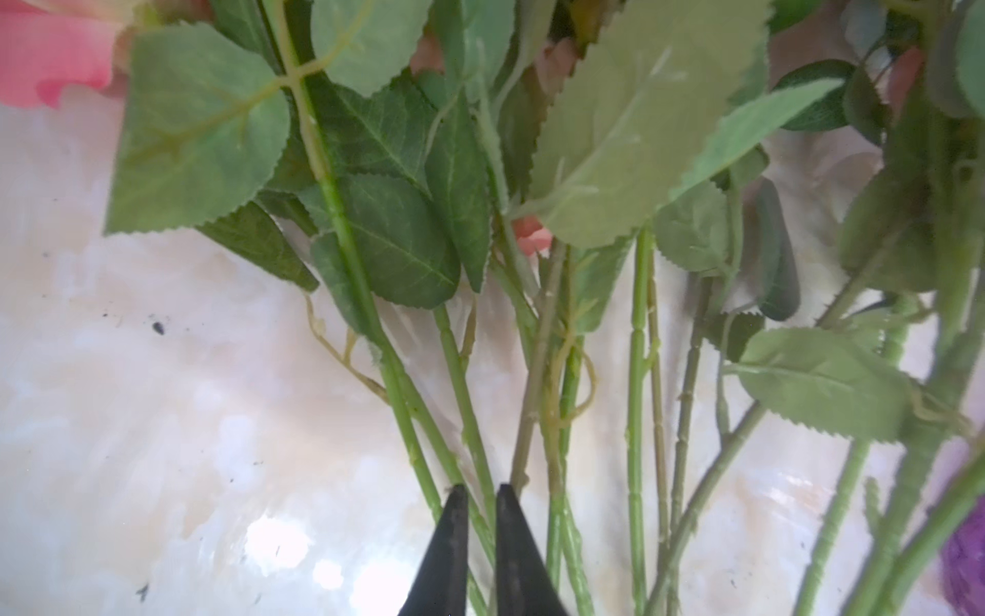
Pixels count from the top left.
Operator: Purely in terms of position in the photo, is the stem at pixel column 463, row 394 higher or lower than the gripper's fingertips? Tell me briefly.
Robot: In the photo, the stem at pixel column 463, row 394 appears higher than the gripper's fingertips.
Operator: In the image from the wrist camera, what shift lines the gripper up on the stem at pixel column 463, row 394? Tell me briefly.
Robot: Translate 7mm left and 1mm up.
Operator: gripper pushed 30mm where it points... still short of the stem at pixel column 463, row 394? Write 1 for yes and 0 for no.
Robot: 1
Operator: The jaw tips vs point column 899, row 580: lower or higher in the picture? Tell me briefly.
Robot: The jaw tips are higher in the picture.
